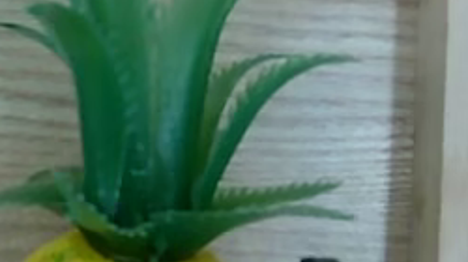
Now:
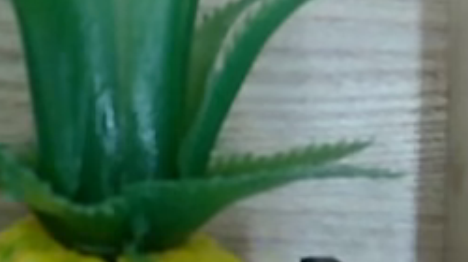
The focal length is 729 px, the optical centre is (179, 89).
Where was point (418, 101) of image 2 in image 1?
[389, 143]
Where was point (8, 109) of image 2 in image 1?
[55, 144]
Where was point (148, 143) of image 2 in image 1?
[169, 181]
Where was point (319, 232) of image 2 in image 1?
[305, 249]
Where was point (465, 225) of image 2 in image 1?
[424, 245]
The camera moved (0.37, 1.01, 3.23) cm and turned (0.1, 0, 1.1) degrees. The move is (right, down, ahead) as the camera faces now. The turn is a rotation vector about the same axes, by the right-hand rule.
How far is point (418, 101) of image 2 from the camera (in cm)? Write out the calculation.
In image 1: (389, 143)
Lens distortion: small
Without the rotation = (389, 143) rotated by (-0.1, 0, -1.1) degrees = (390, 140)
Parallax in y = 140 - 101 = 39 px
Pixels from centre = 140 - 89 = 51 px
Depth = (focal length * move down - pixels from centre * move ahead) / parallax = (729 * 1.01 - 51 * 3.23) / 39 = (736.29 - 164.73) / 39 = 571.56 / 39 = 14.7 cm
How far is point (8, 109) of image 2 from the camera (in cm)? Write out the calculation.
In image 1: (55, 144)
Lens distortion: small
Without the rotation = (55, 144) rotated by (-0.1, 0, -1.1) degrees = (56, 148)
Parallax in x = 56 - 8 = 48 px
Pixels from centre = 56 - 179 = -123 px
Depth = (focal length * move right - pixels from centre * move ahead) / parallax = (729 * 0.37 - (-123) * 3.23) / 48 = (269.73 - (-397.29)) / 48 = 667.02 / 48 = 13.9 cm
